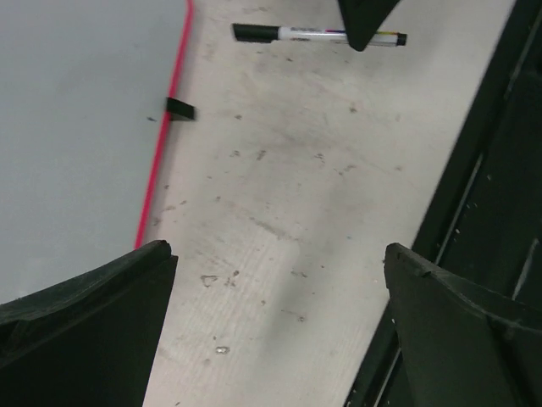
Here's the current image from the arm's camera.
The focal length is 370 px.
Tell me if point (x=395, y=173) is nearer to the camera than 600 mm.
yes
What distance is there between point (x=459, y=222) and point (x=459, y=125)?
around 91 mm
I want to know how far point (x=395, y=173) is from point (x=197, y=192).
around 181 mm
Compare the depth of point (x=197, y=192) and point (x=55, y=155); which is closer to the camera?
point (x=55, y=155)
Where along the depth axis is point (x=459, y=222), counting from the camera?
around 311 mm
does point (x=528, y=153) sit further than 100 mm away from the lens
yes
